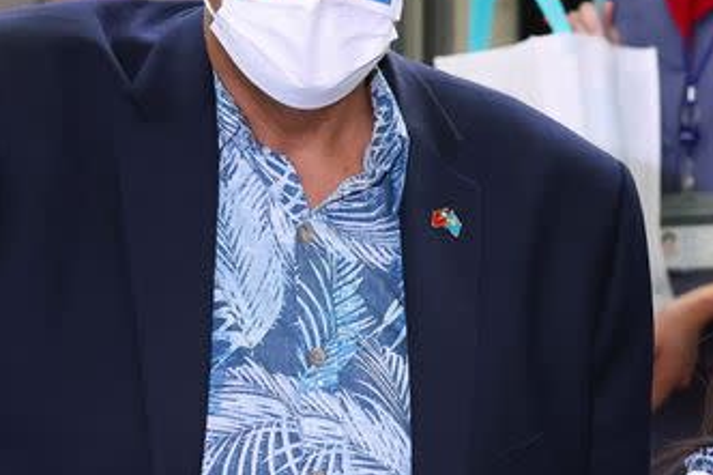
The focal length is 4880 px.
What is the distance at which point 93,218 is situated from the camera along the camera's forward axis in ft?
15.0

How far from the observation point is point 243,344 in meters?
4.58

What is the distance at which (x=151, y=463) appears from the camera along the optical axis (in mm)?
4400

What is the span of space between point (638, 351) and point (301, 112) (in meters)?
0.47

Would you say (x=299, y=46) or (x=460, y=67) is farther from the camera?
(x=460, y=67)

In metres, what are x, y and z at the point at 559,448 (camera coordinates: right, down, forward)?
(0.20, 0.21, 4.82)

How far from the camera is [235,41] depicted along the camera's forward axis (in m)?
4.76

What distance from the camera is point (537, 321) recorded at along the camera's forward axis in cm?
487

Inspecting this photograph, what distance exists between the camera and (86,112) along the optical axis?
4627 mm

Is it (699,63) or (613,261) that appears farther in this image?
(699,63)

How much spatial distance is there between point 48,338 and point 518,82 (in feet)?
10.5

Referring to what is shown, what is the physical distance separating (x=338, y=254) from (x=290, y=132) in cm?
18

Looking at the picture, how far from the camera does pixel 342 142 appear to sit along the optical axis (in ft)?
16.1

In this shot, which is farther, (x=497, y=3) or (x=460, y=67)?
(x=497, y=3)

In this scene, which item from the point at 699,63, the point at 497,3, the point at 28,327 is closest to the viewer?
the point at 28,327

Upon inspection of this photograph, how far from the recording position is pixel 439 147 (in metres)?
4.93

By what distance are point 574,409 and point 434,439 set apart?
0.30 meters

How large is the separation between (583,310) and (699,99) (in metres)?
2.71

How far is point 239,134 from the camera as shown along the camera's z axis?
15.8 feet

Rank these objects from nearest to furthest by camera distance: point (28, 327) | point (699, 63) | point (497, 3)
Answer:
1. point (28, 327)
2. point (699, 63)
3. point (497, 3)

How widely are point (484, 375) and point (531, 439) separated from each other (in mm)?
99

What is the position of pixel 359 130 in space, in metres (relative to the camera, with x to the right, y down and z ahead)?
(0.00, -0.11, 4.95)

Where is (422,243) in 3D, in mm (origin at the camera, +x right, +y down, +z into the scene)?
(64, 6, 4770)
